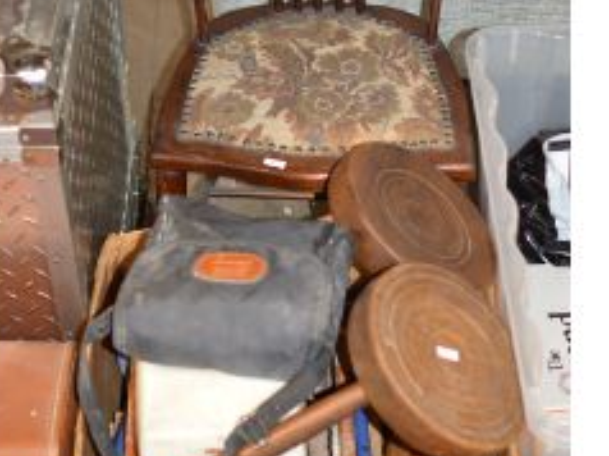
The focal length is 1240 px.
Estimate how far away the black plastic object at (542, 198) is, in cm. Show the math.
Endpoints: (540, 131), (539, 265)
Actual size: about 19.2 cm
Size in the image = sqrt((540 - 539)^2 + (265 - 131)^2) = 134 px
Distance from the camera = focal length * actual size / size in the image = 1240 * 19.2 / 134 = 177.7 cm
